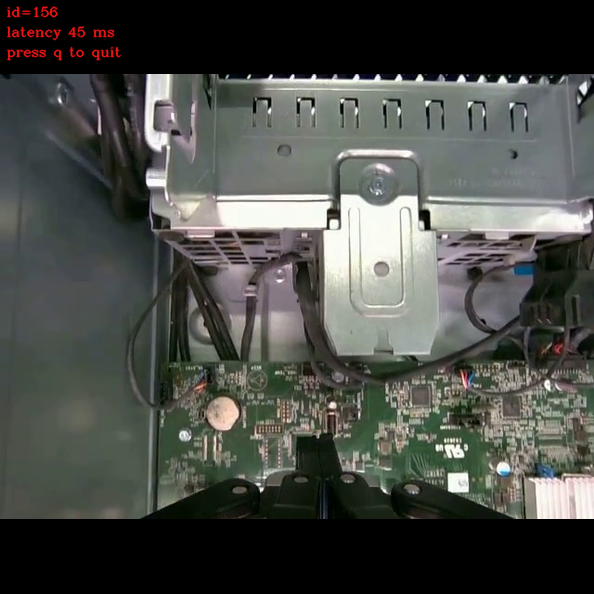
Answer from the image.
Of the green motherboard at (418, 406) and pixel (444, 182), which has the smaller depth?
pixel (444, 182)
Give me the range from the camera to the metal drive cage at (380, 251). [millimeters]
155 mm
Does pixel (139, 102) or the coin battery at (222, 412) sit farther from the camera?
the coin battery at (222, 412)
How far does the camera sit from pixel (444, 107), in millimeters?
160 mm
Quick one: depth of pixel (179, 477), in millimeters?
223 mm
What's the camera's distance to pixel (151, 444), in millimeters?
219 mm
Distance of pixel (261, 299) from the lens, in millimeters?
250 mm
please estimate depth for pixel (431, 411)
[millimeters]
230 mm
